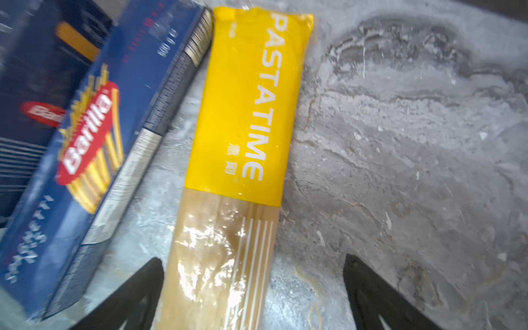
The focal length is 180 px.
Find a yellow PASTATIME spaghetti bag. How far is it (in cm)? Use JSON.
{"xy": [219, 266], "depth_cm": 14.0}
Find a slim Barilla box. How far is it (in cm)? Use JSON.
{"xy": [68, 212], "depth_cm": 14.0}
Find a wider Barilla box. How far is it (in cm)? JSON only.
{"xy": [54, 33], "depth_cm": 13.8}
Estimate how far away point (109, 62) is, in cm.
15.1
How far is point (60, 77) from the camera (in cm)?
15.0
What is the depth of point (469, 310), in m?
0.138
